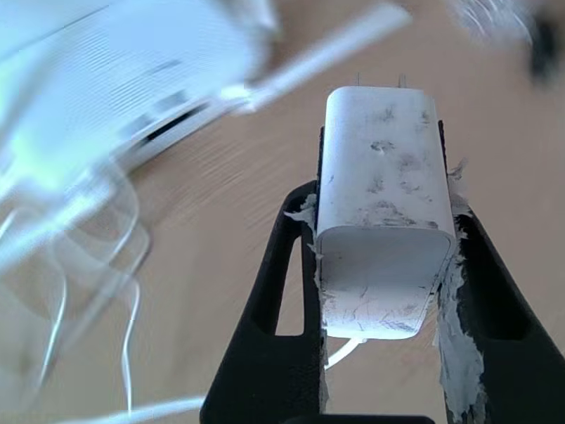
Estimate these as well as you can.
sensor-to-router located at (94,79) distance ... 38.3 cm
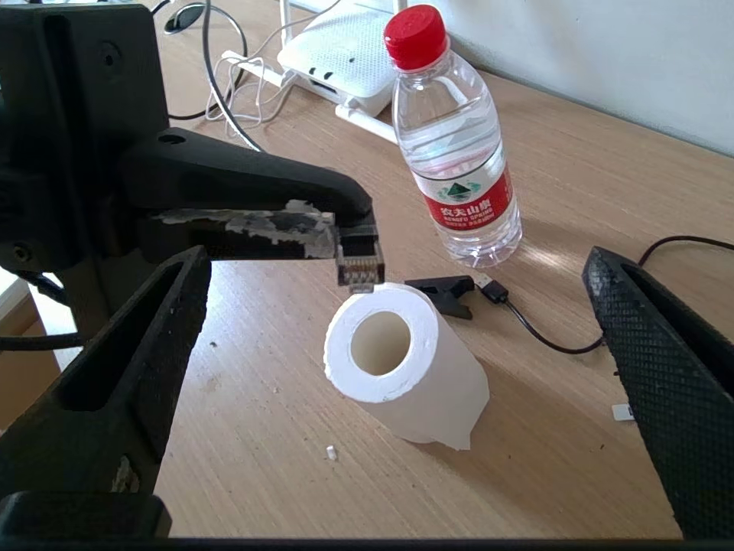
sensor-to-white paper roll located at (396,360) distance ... 30.0 cm
